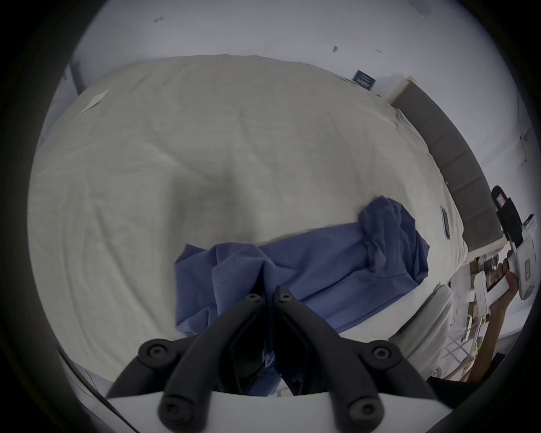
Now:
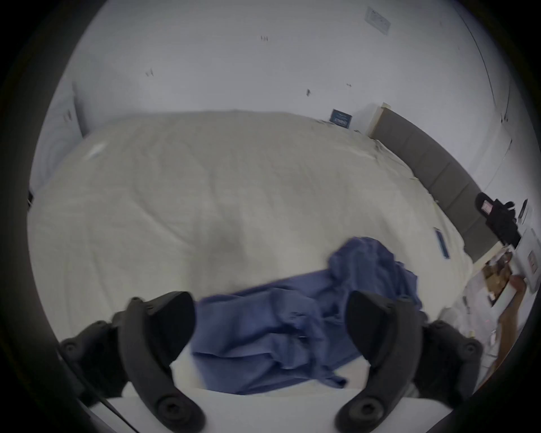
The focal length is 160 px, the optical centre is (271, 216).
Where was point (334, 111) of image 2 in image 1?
[358, 71]
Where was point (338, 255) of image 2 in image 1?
[368, 211]
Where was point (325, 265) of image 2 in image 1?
[356, 219]
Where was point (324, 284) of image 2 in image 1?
[358, 237]
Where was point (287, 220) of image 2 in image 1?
[322, 169]
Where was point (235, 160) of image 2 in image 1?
[264, 102]
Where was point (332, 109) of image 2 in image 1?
[356, 69]
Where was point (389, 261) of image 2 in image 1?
[410, 225]
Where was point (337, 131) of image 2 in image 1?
[361, 92]
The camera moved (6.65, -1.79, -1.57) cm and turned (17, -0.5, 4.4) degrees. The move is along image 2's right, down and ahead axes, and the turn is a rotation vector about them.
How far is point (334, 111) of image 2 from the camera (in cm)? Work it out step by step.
In image 1: (358, 71)
Lens distortion: too large to triangulate
Estimated depth ≈ 90.9 cm
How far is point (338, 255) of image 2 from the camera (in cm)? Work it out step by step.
In image 1: (368, 211)
Lens distortion: too large to triangulate
Estimated depth ≈ 28.4 cm
